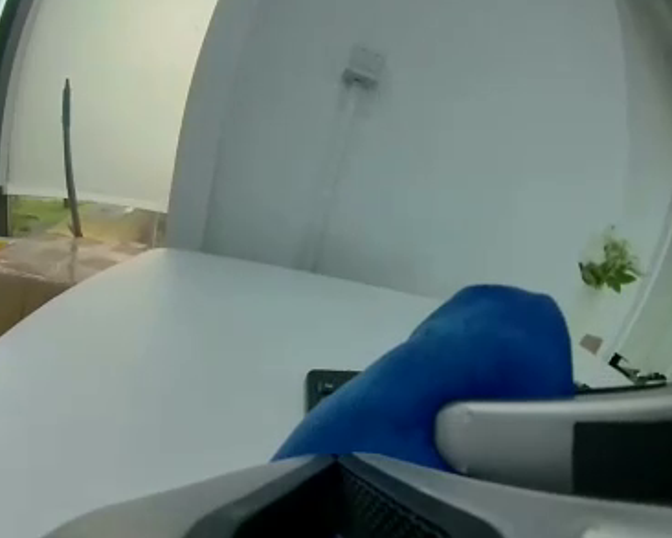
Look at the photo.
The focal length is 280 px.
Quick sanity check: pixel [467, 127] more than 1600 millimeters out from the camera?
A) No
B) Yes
A
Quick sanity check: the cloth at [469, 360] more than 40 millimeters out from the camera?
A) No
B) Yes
B
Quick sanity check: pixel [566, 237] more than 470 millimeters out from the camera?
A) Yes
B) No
A
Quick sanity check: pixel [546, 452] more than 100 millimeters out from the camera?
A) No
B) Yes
A
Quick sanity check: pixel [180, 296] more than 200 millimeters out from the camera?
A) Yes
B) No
A
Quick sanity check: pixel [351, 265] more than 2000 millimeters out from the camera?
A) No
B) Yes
A
